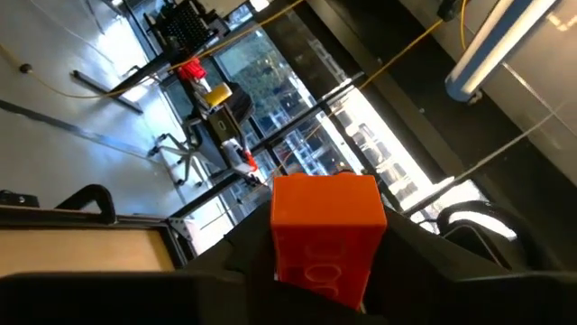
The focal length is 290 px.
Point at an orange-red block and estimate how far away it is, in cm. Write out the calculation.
Position in the image: (327, 218)
Endpoints: (274, 241), (380, 241)
Span in pixels = 380 - 274 = 106 px
Actual span ≈ 3.0 cm
Depth = focal length · actual span / span in pixels = 290 · 3.0 / 106 = 8.2 cm
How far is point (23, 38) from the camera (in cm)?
202.7
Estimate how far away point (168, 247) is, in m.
0.620
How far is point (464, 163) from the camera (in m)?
3.111
